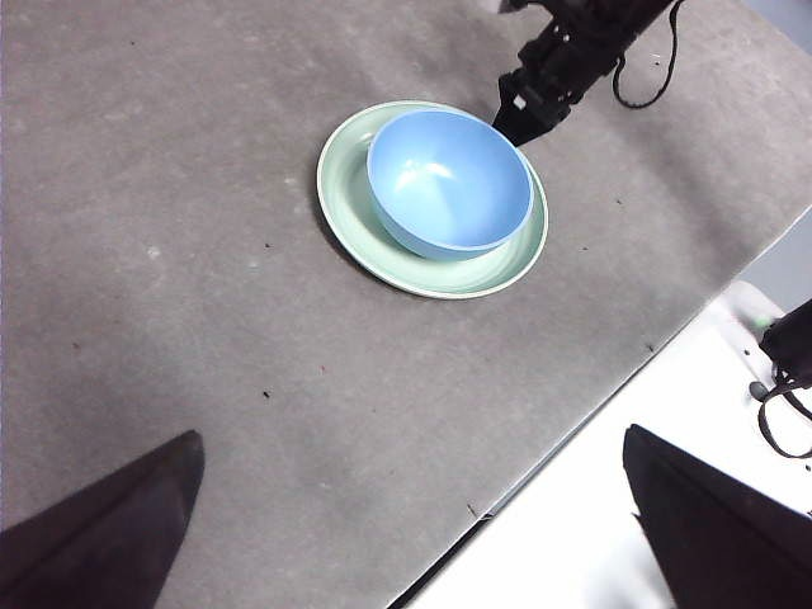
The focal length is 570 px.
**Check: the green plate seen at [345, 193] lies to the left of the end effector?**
yep

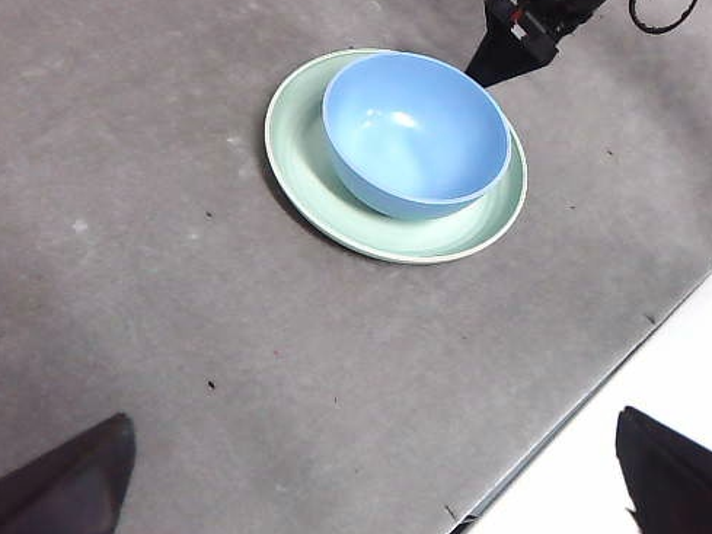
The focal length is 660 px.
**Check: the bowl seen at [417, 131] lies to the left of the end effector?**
nope

